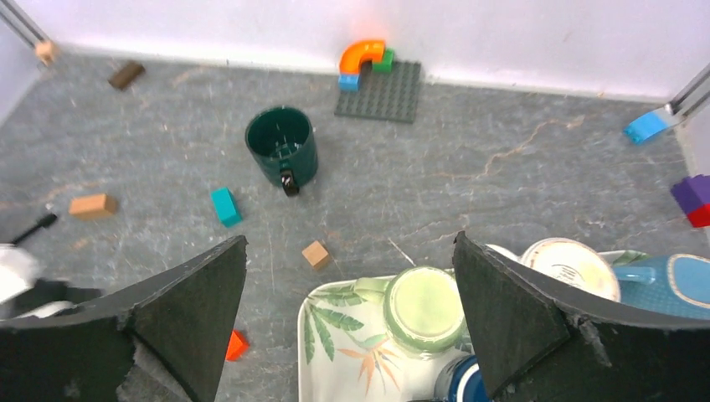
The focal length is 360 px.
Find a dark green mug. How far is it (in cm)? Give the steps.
Pixel: (280, 138)
Opposite edges: (264, 111), (308, 181)
Size in pixels = sqrt((308 - 264)^2 + (181 - 111)^2) = 83 px
Actual size ≈ 11.3 cm
Distance from the camera = focal length * actual size / size in pixels = 360 * 11.3 / 83 = 49.0 cm
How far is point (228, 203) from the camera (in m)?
0.50
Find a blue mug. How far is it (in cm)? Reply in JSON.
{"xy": [671, 292], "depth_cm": 32.9}
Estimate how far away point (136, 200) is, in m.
0.54
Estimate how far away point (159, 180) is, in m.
0.55
